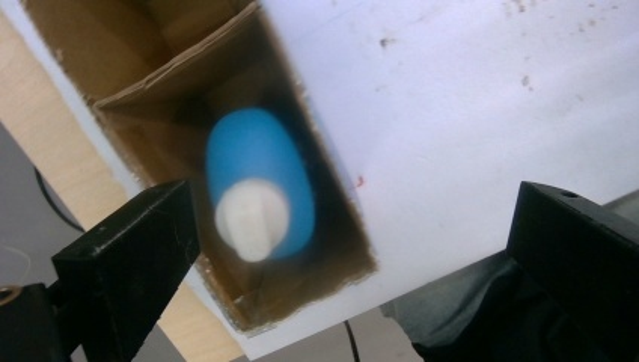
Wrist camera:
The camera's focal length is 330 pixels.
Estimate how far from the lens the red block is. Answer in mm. Not in view.
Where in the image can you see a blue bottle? [259, 184]
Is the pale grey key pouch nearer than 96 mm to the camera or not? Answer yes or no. Not in frame.
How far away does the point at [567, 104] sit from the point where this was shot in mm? 321 mm.
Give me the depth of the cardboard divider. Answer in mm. 158 mm.
